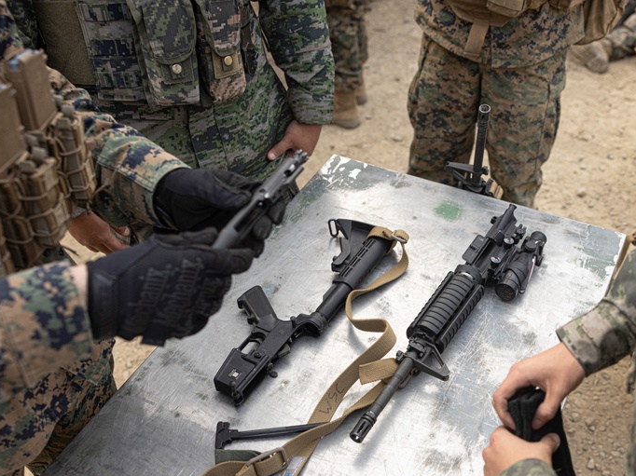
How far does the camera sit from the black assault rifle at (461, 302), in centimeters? 124.3 centimeters
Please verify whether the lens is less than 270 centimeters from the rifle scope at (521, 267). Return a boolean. true
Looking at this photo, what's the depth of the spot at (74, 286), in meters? 0.901 meters
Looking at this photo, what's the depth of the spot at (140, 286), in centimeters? 93.6 centimeters
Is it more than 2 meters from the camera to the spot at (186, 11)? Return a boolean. false
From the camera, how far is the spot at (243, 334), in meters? 1.249 meters
